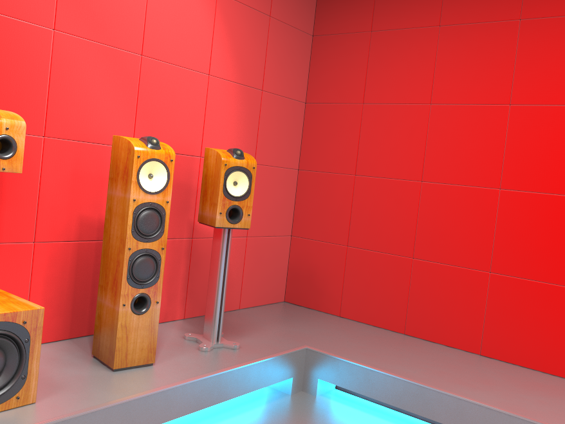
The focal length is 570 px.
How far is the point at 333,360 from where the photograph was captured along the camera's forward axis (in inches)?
122

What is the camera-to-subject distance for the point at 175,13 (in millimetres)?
3198

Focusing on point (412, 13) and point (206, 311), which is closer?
point (206, 311)

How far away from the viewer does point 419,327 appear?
3646 millimetres

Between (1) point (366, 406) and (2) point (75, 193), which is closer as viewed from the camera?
(2) point (75, 193)

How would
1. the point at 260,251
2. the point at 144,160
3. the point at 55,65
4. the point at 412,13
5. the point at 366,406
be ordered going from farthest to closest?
1. the point at 260,251
2. the point at 412,13
3. the point at 366,406
4. the point at 55,65
5. the point at 144,160

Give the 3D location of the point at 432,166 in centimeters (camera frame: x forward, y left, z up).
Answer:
(361, -96, 29)

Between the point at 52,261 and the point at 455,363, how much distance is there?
2.21 m

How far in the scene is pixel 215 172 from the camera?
2957mm

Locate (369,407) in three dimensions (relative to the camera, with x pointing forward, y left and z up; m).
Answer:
(3.09, -0.47, -1.05)

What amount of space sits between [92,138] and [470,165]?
2.18 meters

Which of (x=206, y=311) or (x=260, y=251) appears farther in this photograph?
(x=260, y=251)

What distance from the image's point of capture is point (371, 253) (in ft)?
12.7

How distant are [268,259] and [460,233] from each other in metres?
1.37

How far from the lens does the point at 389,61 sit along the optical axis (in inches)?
150

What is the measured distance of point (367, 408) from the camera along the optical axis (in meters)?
3.07

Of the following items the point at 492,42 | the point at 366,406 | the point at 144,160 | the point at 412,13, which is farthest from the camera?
the point at 412,13

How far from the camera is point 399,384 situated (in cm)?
286

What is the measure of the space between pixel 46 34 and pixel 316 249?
2.29 m

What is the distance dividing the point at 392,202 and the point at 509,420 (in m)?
1.62

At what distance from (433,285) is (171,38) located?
217 centimetres

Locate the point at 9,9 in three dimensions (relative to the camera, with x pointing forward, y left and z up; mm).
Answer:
(2501, 1187, 884)

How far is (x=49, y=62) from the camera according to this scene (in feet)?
8.76
